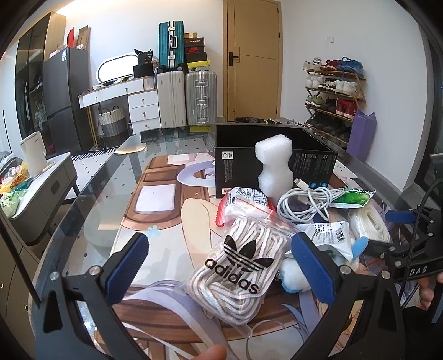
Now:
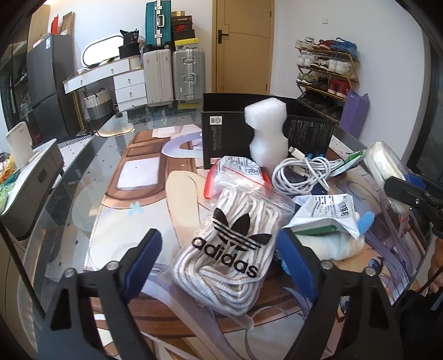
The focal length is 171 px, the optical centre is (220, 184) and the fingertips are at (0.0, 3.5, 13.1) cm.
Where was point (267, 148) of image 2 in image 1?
[274, 180]
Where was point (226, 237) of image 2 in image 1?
[234, 259]
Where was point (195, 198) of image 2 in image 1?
[208, 224]
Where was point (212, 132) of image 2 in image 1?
[224, 165]
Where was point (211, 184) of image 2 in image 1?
[222, 213]
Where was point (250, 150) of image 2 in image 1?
[259, 181]
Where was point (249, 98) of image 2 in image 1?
[259, 131]
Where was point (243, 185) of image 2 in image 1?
[252, 214]
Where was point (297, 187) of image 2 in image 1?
[300, 215]
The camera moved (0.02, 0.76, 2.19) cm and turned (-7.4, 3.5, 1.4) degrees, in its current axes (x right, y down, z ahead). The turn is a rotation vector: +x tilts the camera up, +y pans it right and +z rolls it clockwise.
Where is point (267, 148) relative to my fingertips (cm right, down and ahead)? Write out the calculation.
Match in image 1: (274, 180)
Lens distortion: too large to triangulate
Estimated depth ≈ 16.6 cm
Right of the camera ≈ 4.8 cm
Down from the camera ≈ -3.6 cm
From the fingertips = (right, down, depth) − fingertips = (4.8, -3.6, 16.6) − (0.0, 3.5, 13.1) = (4.8, -7.1, 3.5) cm
Between the fingers? no
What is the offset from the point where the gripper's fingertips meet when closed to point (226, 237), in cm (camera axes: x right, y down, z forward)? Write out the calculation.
Match in image 1: (234, 259)
Lens distortion: small
Without the rotation = (234, 259) rotated by (7.4, -3.5, -1.4) degrees = (225, 234)
Parallax in y = 234 − 237 = -3 px, too small to triangulate
Estimated depth ≈ 10.9 cm
Right of the camera = (x − centre x) × depth / focal length = (226 − 220) × 10.9 / 171 = 0.4 cm
Down from the camera = (y − centre y) × depth / focal length = (237 − 184) × 10.9 / 171 = 3.4 cm
From the fingertips = (right, down, depth) − fingertips = (0.4, 3.4, 10.9) − (0.0, 3.5, 13.1) = (0.4, -0.1, -2.2) cm
Between the fingers? yes
